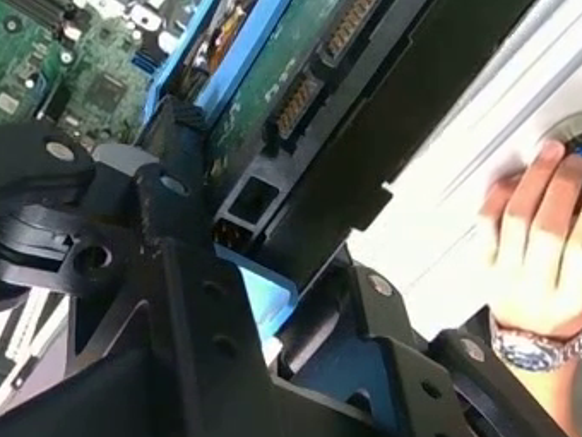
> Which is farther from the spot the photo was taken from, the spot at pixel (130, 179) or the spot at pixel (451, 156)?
the spot at pixel (451, 156)
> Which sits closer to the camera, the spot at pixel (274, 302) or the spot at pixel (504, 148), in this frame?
the spot at pixel (274, 302)
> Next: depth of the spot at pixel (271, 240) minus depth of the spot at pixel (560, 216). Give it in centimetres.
approximately -32.8 centimeters
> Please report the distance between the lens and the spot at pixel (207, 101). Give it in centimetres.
approximately 14.6 centimeters
